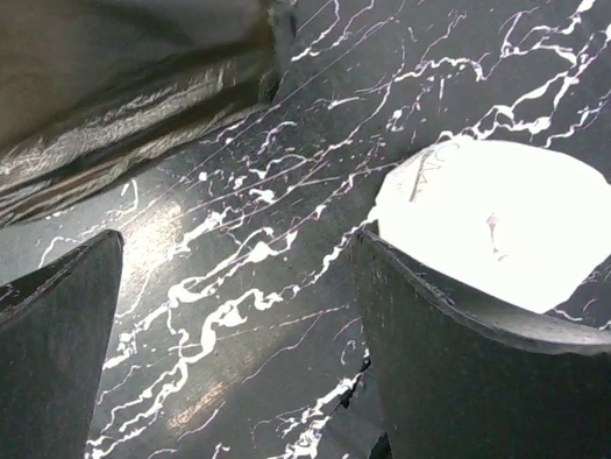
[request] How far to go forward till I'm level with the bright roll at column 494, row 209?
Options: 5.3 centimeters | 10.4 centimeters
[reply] 10.4 centimeters
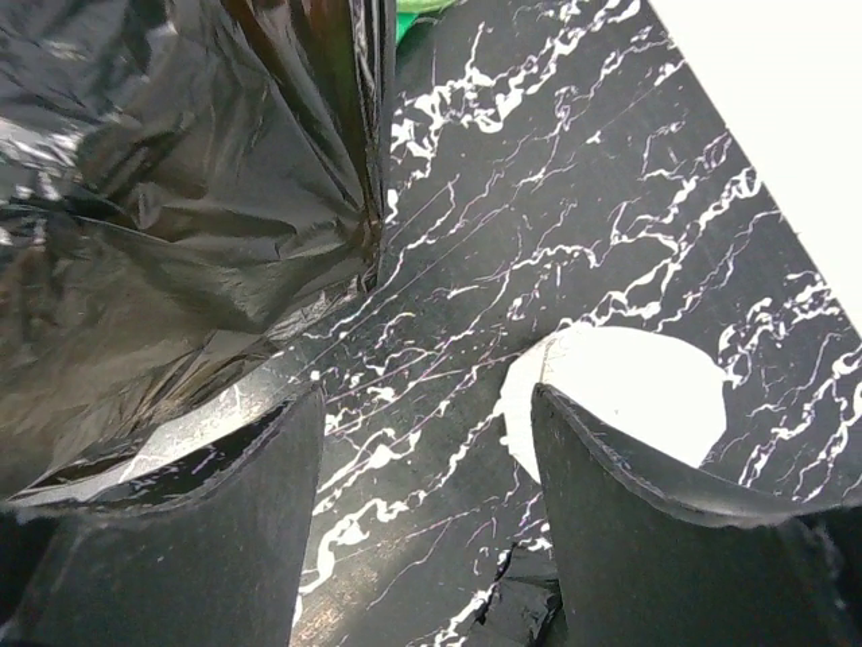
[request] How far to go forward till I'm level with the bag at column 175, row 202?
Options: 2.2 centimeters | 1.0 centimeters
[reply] 2.2 centimeters
